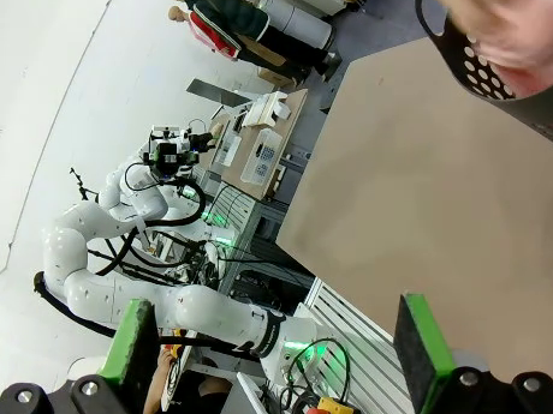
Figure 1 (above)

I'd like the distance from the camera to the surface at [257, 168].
about 215 centimetres
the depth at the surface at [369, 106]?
about 104 centimetres
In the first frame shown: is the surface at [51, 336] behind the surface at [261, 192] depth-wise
yes
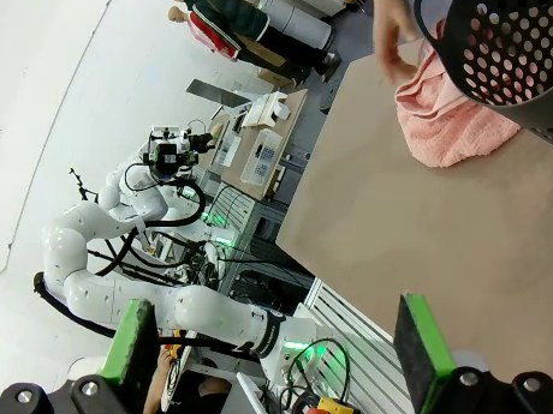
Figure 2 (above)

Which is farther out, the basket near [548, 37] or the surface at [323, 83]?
the surface at [323, 83]
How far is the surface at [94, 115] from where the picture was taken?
about 368 centimetres
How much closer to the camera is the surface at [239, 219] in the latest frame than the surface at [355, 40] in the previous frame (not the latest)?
148 centimetres
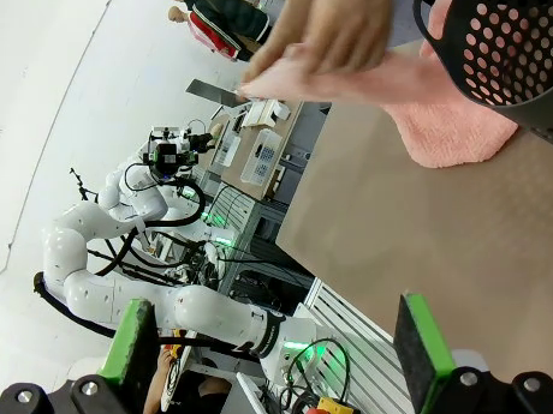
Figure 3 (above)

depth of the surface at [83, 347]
about 366 centimetres
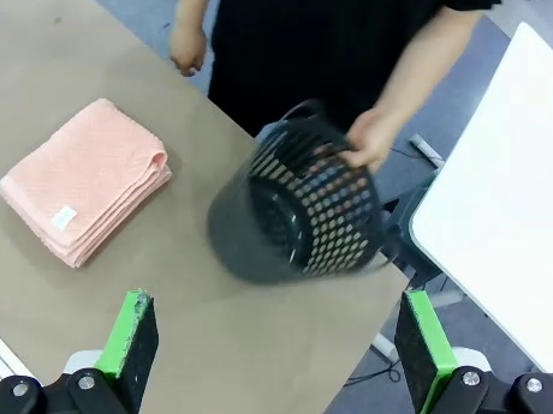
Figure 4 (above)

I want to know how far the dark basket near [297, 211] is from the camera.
about 74 centimetres
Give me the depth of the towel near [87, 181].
about 67 centimetres
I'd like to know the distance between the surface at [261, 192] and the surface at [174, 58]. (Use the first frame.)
about 237 centimetres
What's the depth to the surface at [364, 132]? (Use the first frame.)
about 101 centimetres
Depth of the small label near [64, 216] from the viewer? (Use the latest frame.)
about 64 centimetres
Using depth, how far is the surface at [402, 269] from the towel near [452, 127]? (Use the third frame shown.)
about 25 centimetres
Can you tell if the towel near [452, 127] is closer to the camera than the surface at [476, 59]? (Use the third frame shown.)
no
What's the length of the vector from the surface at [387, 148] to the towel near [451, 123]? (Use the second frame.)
about 24 centimetres
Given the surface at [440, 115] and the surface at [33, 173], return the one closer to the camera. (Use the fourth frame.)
the surface at [33, 173]
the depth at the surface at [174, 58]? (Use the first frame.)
about 380 centimetres
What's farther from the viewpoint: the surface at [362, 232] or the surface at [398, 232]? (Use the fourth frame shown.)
the surface at [398, 232]
